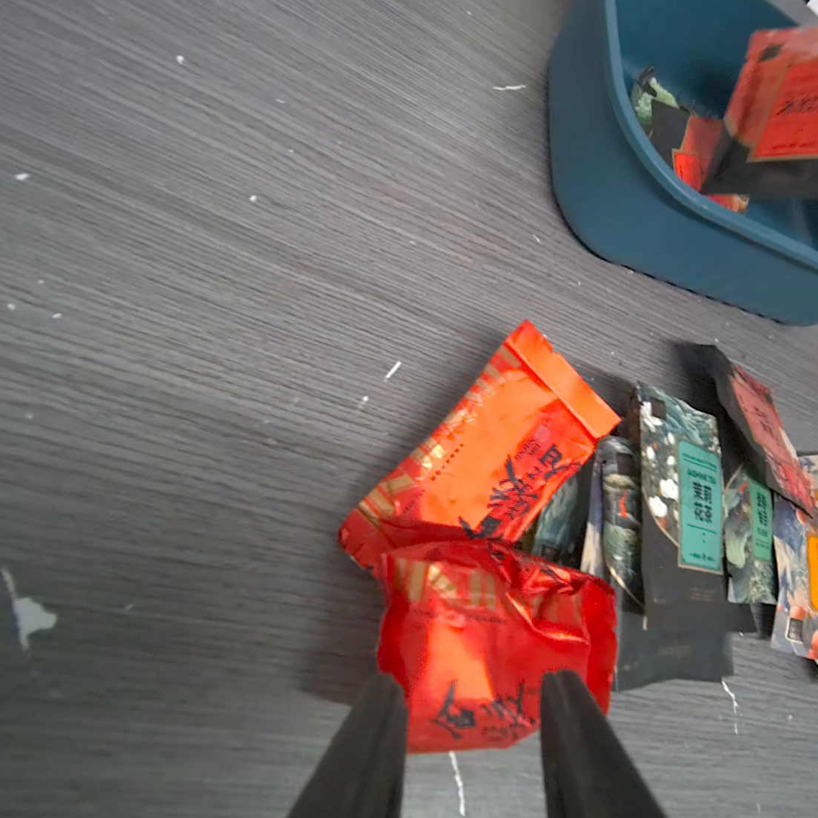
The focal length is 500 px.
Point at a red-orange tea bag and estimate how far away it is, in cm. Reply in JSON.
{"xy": [474, 484], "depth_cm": 18.2}
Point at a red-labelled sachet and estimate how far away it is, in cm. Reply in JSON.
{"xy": [493, 617], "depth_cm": 15.6}
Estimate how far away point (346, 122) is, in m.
0.22
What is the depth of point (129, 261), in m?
0.17
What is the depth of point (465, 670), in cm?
14.7
